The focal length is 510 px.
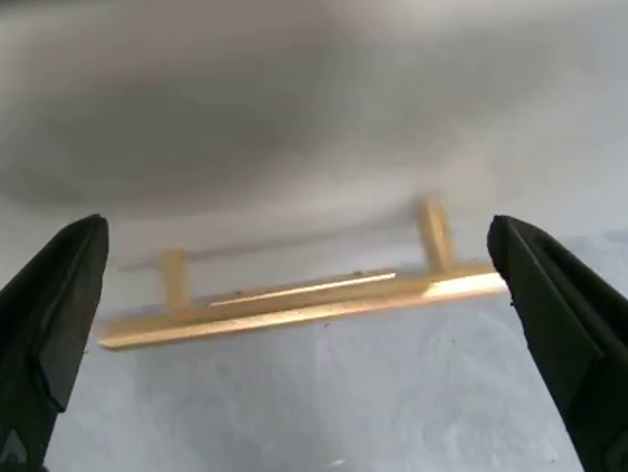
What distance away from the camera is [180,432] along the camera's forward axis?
1.887ft

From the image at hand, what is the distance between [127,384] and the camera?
576mm

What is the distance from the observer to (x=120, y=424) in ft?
1.877

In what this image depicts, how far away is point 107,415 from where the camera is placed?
0.572 metres

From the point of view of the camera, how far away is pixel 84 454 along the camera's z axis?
56.7cm

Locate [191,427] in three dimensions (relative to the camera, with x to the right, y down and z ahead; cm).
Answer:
(-14.3, 22.3, 57.6)

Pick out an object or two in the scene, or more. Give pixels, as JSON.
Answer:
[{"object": "gold handle", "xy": [298, 297]}]

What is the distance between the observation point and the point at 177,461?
22.51 inches

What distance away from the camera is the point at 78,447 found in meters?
0.567

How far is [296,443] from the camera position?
57.2cm
